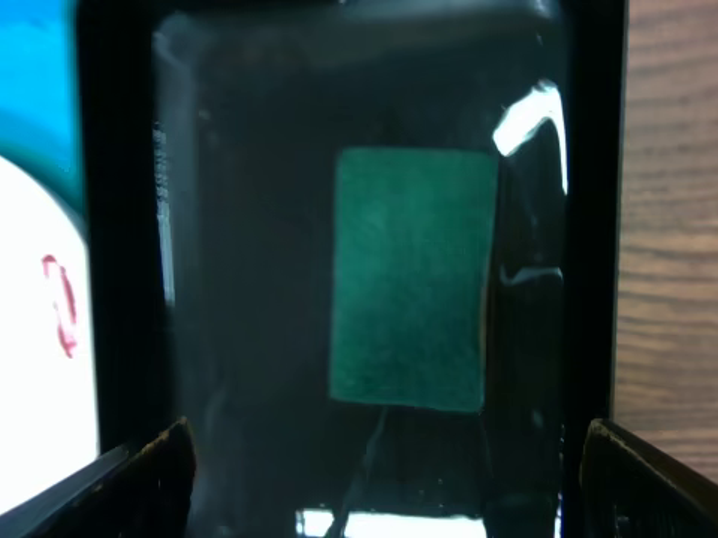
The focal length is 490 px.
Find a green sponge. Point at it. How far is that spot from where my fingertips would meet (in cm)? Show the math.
Where the fingertips would meet: at (384, 445), depth ≈ 9.5 cm
Green sponge: at (415, 203), depth ≈ 16.6 cm
Ahead = object depth − fingertip depth = 16.6 − 9.5 = 7.1 cm
Right of the fingertips ≈ 1.0 cm
Down from the fingertips ≈ -5.6 cm
Distance = √(ahead² + right² + down²) = √(7.1² + 1.0² + (-5.6)²) = 9.1 cm
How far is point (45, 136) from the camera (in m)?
0.219
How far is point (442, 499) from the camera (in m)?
0.204
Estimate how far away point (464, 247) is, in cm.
16.5
